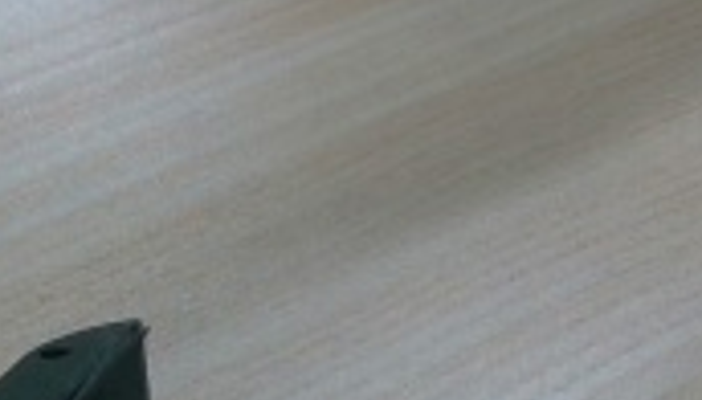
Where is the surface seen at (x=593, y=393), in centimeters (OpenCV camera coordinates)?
(3.2, 2.5, 11.1)

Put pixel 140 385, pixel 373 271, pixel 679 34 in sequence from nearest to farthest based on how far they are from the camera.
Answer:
pixel 140 385 < pixel 373 271 < pixel 679 34

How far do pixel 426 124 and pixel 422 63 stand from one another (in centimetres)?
1.2

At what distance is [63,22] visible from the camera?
0.15m

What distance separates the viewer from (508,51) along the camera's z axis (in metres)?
0.14

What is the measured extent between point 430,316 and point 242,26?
61 mm

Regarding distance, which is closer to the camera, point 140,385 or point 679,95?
point 140,385

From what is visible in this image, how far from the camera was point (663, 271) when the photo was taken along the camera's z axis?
0.397 feet

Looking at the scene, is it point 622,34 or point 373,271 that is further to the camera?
point 622,34

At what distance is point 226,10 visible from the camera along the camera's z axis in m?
0.15

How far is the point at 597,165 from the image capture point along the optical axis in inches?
5.19

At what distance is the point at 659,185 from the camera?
12.9 cm

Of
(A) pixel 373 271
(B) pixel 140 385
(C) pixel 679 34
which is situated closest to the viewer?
(B) pixel 140 385

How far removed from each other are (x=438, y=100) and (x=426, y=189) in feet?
0.06

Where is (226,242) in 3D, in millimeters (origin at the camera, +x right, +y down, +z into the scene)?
(-17, 6, 128)

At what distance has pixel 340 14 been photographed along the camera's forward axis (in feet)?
0.50

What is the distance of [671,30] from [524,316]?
0.195ft

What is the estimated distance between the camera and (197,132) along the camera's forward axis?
0.456ft

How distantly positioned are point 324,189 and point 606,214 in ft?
0.14

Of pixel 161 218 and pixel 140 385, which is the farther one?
pixel 161 218

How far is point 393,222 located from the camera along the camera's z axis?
0.420ft

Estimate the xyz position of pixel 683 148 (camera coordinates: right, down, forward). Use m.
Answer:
(0.050, -0.008, 0.133)

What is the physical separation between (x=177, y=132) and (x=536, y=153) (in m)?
0.05
